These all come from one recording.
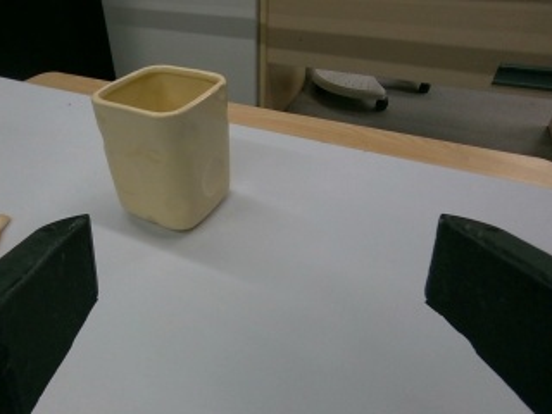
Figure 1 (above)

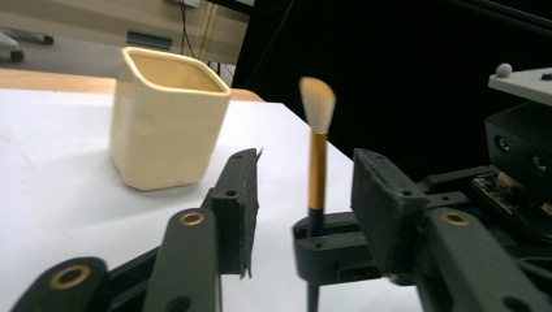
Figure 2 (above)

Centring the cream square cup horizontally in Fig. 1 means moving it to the right.
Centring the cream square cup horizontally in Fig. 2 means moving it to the right.
